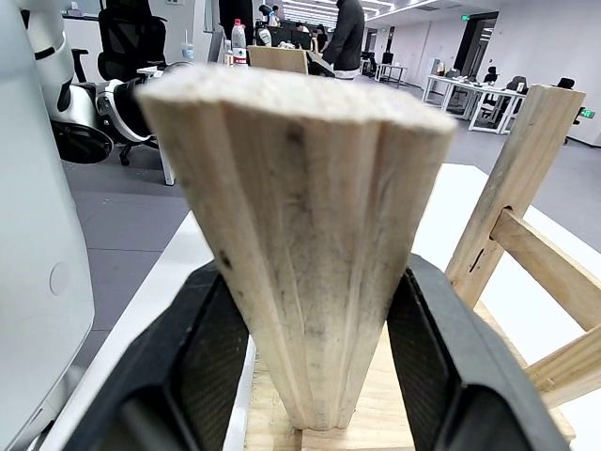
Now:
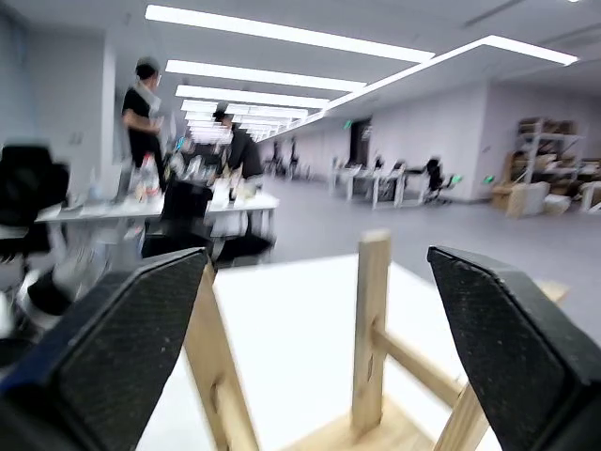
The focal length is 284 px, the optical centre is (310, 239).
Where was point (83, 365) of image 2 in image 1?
on the gripper
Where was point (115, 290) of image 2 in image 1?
on the gripper
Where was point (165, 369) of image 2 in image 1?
on the gripper
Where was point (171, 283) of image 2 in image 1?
on the gripper
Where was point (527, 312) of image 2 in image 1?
on the gripper
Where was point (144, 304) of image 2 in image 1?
on the gripper
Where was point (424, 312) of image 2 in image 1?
hidden
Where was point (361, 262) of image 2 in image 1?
[537, 110]
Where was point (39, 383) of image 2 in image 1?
on the gripper
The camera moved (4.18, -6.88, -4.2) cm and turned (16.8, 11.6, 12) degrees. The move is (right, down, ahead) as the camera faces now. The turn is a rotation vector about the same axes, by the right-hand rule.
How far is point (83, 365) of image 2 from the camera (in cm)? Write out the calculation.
Same point in image 1: it moves with the camera, so can't triangulate
Estimated depth ≈ 5.2 cm
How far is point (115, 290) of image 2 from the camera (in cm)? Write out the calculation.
Same point in image 1: it moves with the camera, so can't triangulate
Estimated depth ≈ 6.2 cm
